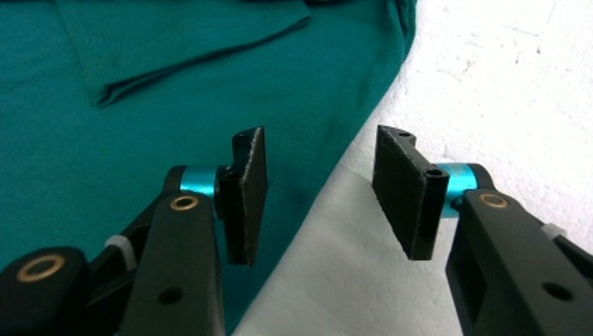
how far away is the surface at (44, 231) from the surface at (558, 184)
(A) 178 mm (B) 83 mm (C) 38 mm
A
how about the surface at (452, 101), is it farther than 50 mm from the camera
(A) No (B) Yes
B
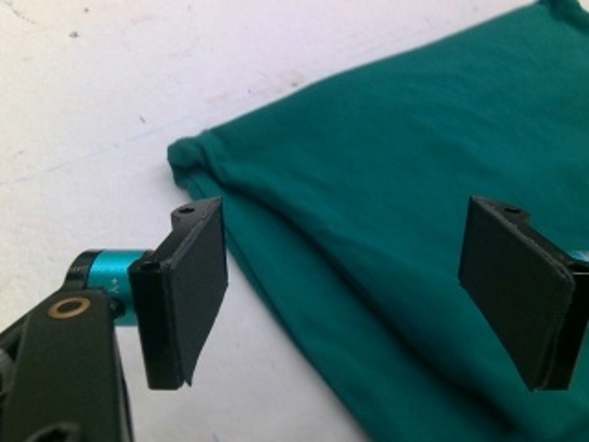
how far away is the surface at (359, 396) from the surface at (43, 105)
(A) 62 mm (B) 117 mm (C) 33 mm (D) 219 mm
D
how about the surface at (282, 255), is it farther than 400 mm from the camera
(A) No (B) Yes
A
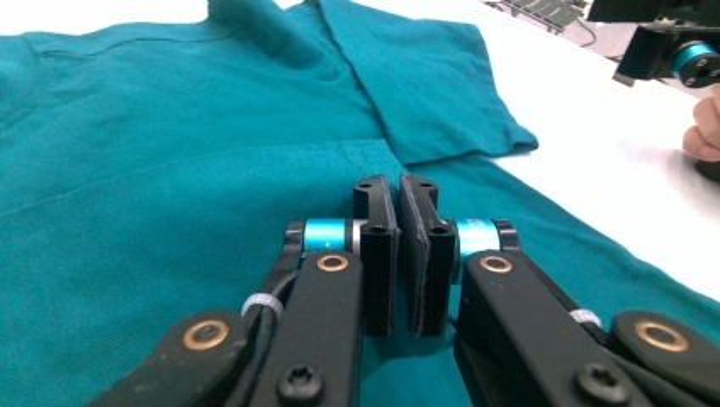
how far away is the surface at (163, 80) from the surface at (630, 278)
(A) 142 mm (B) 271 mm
B
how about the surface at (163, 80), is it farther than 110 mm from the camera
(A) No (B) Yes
B
